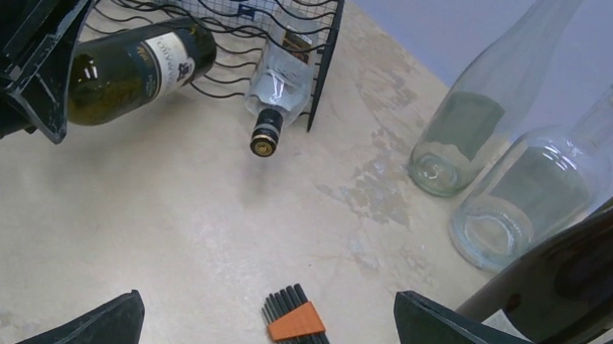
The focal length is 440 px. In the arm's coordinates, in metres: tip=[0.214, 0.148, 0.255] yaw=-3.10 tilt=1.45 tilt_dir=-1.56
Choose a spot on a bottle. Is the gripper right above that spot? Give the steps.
Bottle: at (134, 65)
Going straight down, the gripper lands: below the image
Offset right in the image ≈ -0.106 m
Offset up in the image ≈ 0.296 m
Image right, in the arm's axes = (cos(yaw), sin(yaw)) = (cos(-3.10), sin(-3.10)) = (-0.999, -0.042)
Image up, in the arm's axes = (-sin(yaw), cos(yaw)) = (0.042, -0.999)
Move = offset right × image right + offset up × image up = -0.106 × (-0.999, -0.042) + 0.296 × (0.042, -0.999) = (0.118, -0.291) m
New position = tip + move = (0.214, 0.148) + (0.118, -0.291) = (0.332, -0.143) m
Length of the move = √(0.118² + (-0.291)²) = 0.314 m
Lined up (within 0.02 m)? 0.314 ≥ 0.02, so no
